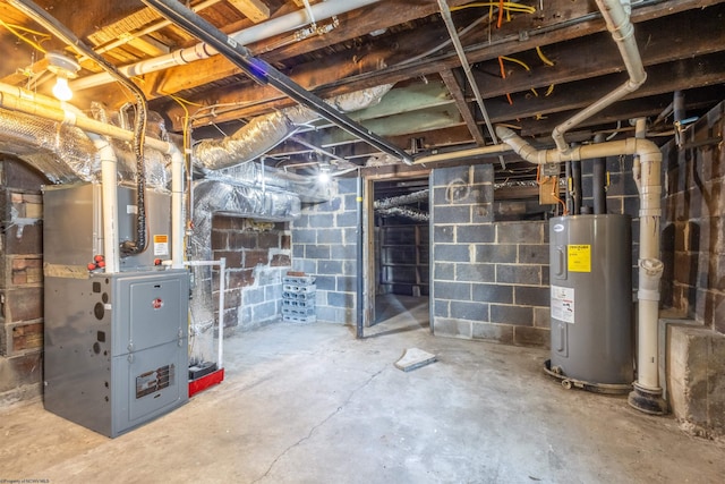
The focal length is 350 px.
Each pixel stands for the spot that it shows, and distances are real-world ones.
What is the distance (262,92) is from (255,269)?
8.76ft

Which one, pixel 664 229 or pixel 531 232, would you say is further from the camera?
pixel 531 232

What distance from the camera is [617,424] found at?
2.07 meters

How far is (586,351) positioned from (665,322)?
0.52m

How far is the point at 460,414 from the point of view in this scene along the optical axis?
220 cm

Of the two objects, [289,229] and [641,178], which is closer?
[641,178]

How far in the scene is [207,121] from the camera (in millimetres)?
2568

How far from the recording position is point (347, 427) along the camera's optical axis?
2.03m

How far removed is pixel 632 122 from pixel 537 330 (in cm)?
204

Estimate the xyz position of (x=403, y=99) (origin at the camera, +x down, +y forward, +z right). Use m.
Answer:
(-0.95, 2.31, 0.28)

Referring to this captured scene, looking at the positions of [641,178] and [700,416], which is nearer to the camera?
[700,416]

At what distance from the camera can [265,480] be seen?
159 cm

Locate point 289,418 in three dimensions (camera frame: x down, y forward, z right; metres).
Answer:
(1.09, 2.14, -0.45)

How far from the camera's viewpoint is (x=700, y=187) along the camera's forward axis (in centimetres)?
225

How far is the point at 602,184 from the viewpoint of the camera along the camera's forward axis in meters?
2.59

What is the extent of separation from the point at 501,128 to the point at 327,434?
2.51 metres

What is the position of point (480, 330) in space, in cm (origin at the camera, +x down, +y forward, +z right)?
(97, 379, 130)

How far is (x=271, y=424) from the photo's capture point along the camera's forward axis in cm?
207

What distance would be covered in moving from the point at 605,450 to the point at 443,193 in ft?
8.99

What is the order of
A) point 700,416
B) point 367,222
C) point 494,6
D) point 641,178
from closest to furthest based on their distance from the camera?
point 494,6 < point 700,416 < point 641,178 < point 367,222

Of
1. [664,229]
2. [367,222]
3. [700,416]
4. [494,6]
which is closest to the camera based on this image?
[494,6]

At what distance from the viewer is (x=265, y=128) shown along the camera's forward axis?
2.40 meters

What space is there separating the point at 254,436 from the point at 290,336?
207 centimetres
